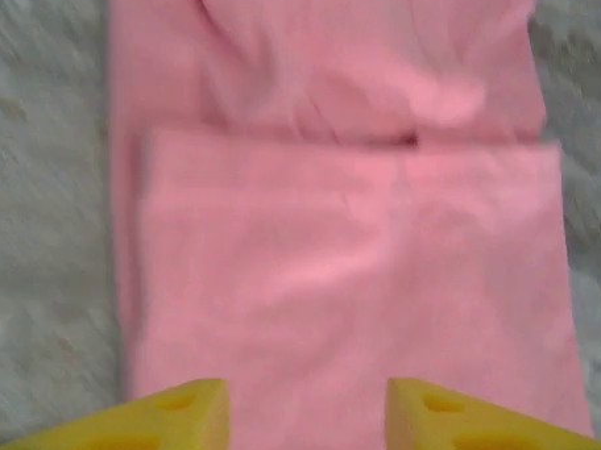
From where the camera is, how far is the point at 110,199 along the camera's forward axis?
20.7 centimetres

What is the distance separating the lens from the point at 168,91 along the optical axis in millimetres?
219

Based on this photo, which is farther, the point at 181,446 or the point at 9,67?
the point at 9,67

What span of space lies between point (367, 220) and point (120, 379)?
128mm

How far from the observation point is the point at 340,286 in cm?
24.1

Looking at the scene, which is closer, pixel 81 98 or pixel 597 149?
pixel 81 98

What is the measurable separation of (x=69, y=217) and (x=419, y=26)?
199 millimetres

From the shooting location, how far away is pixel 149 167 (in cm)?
20.4

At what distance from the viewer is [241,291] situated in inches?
8.72

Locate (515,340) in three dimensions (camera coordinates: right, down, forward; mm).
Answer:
(117, 62, 281)

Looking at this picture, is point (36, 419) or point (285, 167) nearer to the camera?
point (36, 419)

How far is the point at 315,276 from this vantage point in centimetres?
23.6

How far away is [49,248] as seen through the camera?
19.6cm

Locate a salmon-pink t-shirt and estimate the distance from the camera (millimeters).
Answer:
[345, 253], 243 millimeters

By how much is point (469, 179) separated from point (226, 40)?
14.4 centimetres

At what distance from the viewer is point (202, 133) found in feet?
0.693

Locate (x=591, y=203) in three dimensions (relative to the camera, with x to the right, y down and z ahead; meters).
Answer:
(0.183, -0.014, 0.324)
